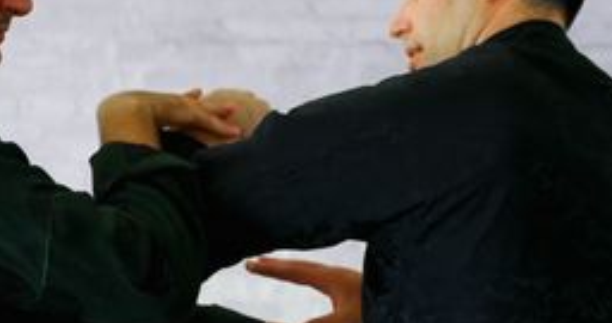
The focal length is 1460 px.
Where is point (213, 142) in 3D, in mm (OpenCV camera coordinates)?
(-108, -22, 1708)

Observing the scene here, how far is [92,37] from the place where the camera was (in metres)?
5.29

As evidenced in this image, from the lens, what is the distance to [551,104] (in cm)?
150

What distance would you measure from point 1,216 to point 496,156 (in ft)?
1.58

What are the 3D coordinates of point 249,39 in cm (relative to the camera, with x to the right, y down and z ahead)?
(-21, -44, 534)

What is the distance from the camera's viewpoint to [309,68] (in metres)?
5.34

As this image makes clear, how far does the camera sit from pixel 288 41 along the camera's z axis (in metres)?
5.34

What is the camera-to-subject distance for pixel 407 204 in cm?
146

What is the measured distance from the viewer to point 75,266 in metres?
1.33

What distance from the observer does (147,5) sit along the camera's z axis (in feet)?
17.4

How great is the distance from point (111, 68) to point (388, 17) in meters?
1.03

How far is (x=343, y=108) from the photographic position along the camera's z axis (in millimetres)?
1490

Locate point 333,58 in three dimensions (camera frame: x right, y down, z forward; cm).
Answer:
(10, -37, 534)

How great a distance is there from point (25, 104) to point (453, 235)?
4.00 meters

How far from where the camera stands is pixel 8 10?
1.55 metres
